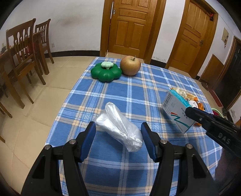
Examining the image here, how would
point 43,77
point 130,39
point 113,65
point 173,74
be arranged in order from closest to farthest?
point 113,65, point 173,74, point 43,77, point 130,39

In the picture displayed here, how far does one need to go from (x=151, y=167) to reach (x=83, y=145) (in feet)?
0.433

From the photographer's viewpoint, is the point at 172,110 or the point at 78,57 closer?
the point at 172,110

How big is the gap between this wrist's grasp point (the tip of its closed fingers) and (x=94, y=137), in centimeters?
6.1

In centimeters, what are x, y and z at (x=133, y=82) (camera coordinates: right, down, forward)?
(4.5, -5.3, 28.4)

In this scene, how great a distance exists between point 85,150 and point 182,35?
2242mm

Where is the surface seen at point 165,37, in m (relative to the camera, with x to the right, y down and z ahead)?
(0.819, -1.105, 1.225)

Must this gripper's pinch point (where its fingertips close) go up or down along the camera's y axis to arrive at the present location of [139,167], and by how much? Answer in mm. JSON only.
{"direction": "down", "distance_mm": 82}

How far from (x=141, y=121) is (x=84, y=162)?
14.0 cm

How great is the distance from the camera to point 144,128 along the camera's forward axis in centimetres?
10.4

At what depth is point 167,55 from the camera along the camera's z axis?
1.485 metres

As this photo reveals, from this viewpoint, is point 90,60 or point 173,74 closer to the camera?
point 173,74

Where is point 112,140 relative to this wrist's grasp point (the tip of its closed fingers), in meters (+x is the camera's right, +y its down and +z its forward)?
(-0.012, 0.039, 0.027)

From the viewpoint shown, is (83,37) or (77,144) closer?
(77,144)

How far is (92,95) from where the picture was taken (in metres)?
0.226

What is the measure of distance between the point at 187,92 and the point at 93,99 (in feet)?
0.878

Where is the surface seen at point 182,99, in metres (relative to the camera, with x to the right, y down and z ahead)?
(0.128, -0.001, 0.158)

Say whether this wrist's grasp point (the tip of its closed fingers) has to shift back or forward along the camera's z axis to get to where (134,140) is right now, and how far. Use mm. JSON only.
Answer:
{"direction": "back", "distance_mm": 29}

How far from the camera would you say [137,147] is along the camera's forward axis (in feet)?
0.330

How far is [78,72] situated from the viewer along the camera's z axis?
1.257m

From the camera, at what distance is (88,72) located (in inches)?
11.45

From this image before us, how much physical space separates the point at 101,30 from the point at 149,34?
35.37 inches

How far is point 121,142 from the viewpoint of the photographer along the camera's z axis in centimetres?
10.8

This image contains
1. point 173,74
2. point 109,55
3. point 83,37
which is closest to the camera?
point 173,74

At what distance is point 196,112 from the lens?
0.113 meters

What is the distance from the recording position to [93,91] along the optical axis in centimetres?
23.4

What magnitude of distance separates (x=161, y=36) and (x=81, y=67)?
1.486 metres
